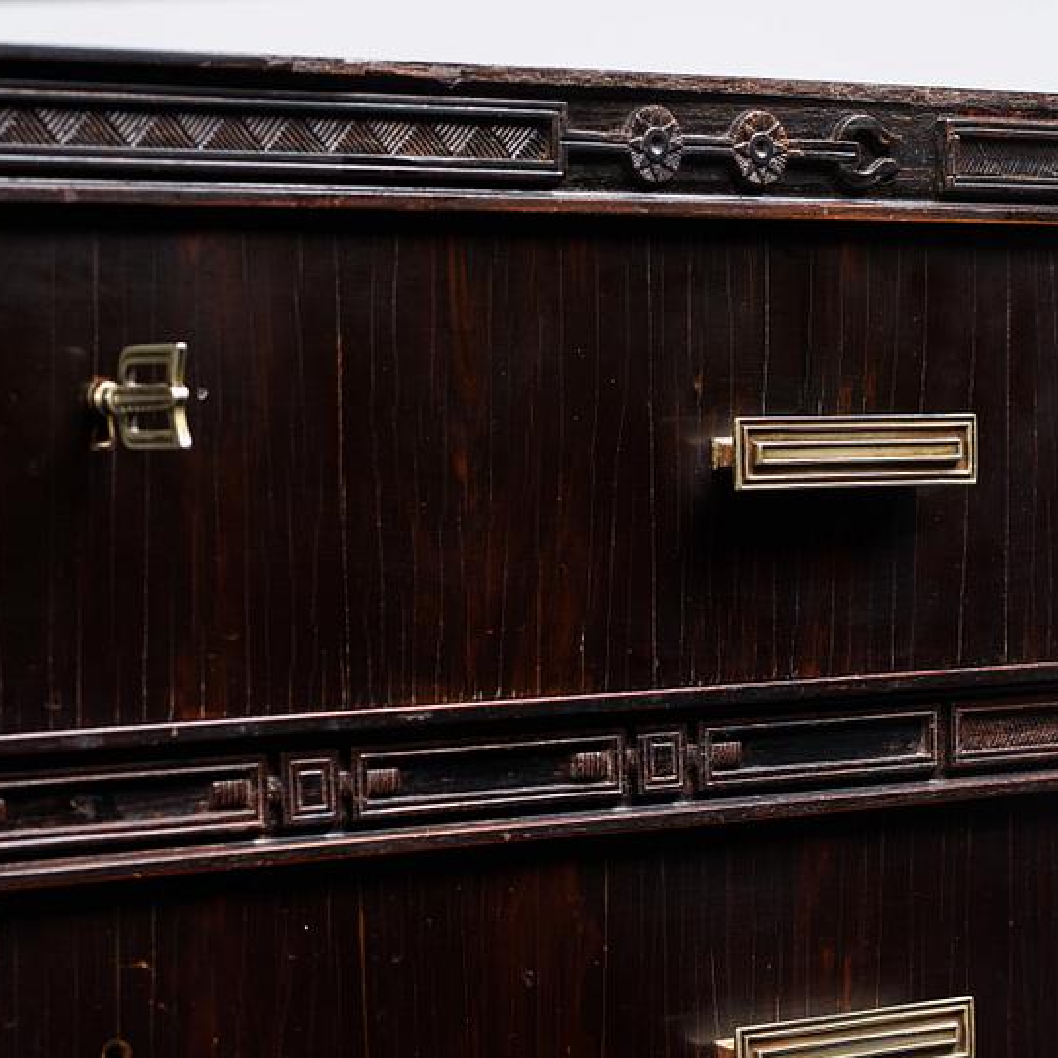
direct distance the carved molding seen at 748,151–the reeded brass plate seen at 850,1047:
0.3 m
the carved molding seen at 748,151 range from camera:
1.5 m
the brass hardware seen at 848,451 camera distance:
1.5 m
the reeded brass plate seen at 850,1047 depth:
1.5 m
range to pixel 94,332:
1.3 m
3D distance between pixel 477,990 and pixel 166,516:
0.2 m
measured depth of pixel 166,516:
1.4 m
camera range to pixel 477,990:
1.4 m
